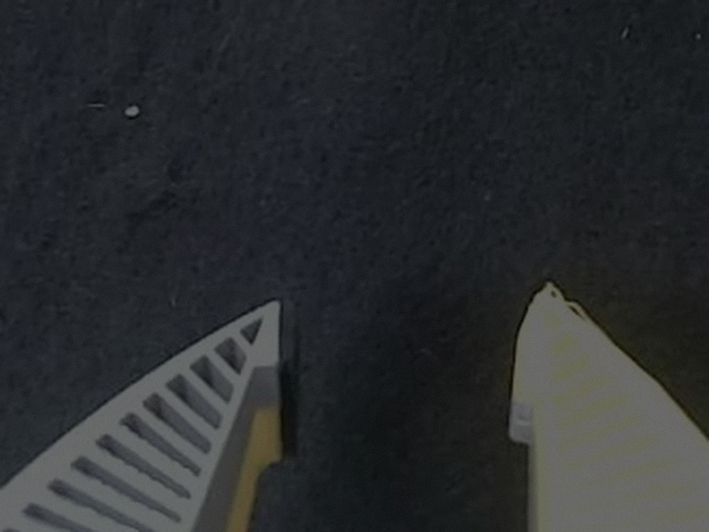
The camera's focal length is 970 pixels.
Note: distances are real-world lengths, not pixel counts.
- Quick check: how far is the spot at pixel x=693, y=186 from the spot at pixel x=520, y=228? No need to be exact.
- 1 inch
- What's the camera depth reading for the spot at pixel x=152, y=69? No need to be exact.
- 6 inches
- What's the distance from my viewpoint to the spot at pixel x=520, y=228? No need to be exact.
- 6 inches
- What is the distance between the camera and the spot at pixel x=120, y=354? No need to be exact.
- 6 inches
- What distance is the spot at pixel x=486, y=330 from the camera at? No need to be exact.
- 6 inches
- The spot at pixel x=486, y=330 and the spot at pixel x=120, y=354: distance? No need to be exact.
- 2 inches
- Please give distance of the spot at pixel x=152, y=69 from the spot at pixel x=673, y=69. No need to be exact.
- 3 inches
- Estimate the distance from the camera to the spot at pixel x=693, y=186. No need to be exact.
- 5 inches
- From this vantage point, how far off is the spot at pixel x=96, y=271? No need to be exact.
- 6 inches
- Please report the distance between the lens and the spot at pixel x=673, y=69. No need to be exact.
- 6 inches
